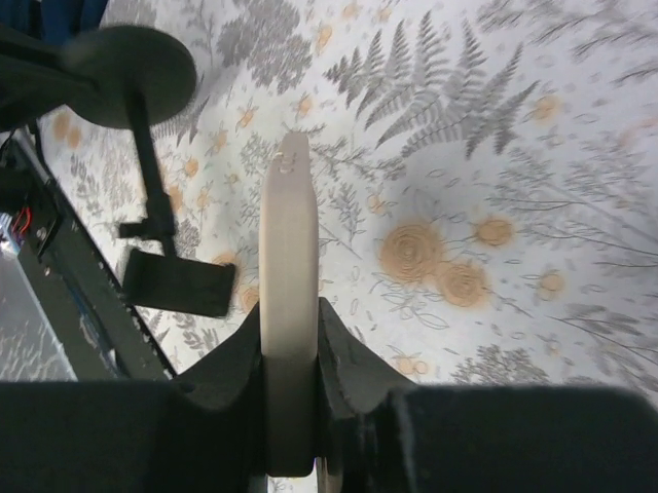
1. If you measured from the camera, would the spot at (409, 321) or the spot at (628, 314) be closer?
The spot at (628, 314).
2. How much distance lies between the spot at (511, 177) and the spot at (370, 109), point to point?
115 mm.
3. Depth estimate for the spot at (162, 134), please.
455 mm.
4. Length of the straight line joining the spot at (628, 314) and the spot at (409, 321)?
124 mm.
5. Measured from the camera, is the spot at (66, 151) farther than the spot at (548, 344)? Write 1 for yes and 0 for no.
1
